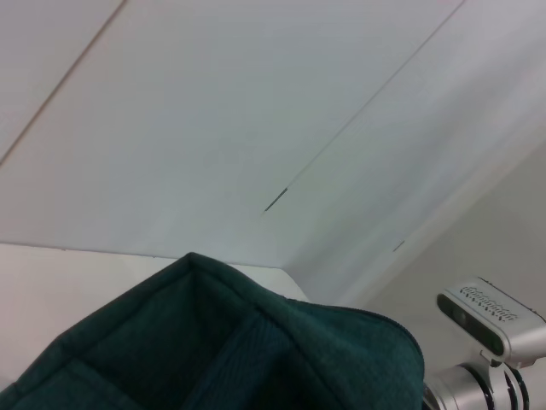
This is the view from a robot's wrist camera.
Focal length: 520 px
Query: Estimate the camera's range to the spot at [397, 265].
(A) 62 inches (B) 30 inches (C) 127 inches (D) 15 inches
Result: (A) 62 inches
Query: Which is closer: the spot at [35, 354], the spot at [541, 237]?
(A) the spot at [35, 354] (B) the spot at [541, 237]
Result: (A) the spot at [35, 354]
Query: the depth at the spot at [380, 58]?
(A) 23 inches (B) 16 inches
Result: (A) 23 inches
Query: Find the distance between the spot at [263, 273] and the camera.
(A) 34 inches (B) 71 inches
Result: (A) 34 inches
